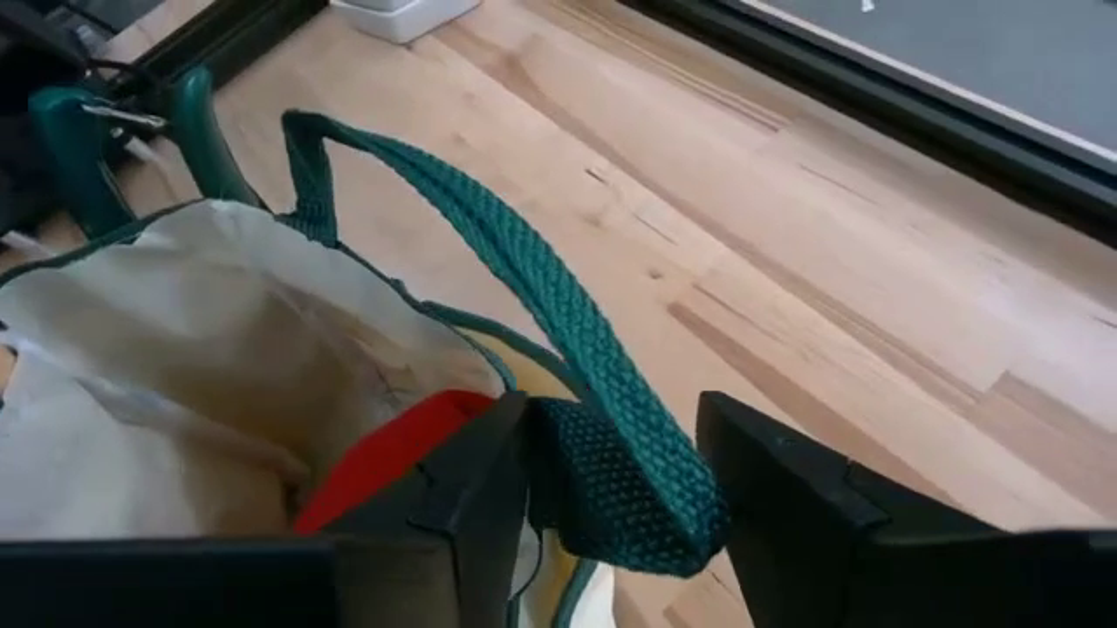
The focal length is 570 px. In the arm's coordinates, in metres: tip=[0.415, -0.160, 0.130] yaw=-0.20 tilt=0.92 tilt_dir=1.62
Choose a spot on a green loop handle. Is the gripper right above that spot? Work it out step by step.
Green loop handle: at (507, 245)
Where the gripper would land: (624, 409)
Error right in the image ≈ -0.014 m
Error up in the image ≈ 0.022 m
Image right, in the arm's axes = (cos(yaw), sin(yaw)) = (cos(-0.20), sin(-0.20)) = (0.980, -0.199)
Image up, in the arm's axes = (-sin(yaw), cos(yaw)) = (0.199, 0.980)
Move = error right × image right + error up × image up = -0.014 × (0.980, -0.199) + 0.022 × (0.199, 0.980) = (-0.009, 0.024) m
Goal = tip + move = (0.415, -0.160) + (-0.009, 0.024) = (0.406, -0.136) m
Length of the move = √((-0.009)² + 0.024²) = 0.026 m
Lined up (within 0.02 m)? 0.026 ≥ 0.02, so no
